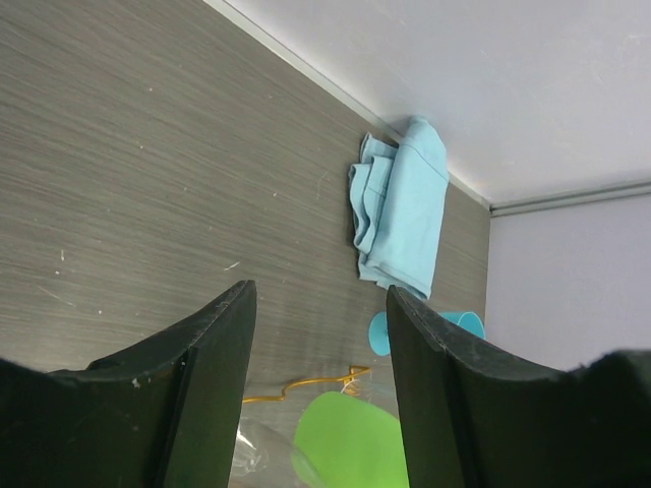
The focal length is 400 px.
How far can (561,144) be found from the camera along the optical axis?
762 mm

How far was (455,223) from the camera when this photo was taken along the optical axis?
2.951 feet

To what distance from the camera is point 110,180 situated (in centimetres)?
42.6

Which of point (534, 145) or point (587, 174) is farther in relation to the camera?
point (587, 174)

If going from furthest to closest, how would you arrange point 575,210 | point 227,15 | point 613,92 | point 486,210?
1. point 486,210
2. point 575,210
3. point 613,92
4. point 227,15

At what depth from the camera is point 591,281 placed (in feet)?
2.803

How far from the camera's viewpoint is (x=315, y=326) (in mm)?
597

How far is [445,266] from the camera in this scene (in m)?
0.852

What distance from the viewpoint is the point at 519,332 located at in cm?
93.1

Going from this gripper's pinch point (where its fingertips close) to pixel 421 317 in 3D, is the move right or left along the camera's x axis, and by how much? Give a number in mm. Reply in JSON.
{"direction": "right", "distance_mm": 28}

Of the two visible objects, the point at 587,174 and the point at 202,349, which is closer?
the point at 202,349

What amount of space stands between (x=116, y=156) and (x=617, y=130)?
79.5 centimetres

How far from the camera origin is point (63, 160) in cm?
39.8

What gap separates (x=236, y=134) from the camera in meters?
0.539

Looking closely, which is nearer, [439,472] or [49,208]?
[439,472]

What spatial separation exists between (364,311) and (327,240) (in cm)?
14.1

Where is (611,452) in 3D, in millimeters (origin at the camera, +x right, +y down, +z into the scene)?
(28, 20, 39)

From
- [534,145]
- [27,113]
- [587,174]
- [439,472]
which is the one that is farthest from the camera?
[587,174]

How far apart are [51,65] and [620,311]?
101.6 cm

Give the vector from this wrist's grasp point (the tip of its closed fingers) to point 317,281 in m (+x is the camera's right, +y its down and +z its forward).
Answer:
(-0.010, 0.037, 0.460)

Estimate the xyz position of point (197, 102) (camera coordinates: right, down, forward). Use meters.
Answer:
(-0.162, -0.183, 0.504)

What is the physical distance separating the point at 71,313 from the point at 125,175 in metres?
0.156

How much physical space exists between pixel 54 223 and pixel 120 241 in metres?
0.063

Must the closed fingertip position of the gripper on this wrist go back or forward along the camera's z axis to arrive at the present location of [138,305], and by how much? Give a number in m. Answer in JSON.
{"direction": "forward", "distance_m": 0.284}

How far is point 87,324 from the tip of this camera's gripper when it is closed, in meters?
0.351

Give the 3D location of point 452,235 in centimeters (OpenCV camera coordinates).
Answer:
(28.1, -2.3, 88.4)

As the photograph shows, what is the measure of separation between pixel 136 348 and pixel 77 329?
375mm
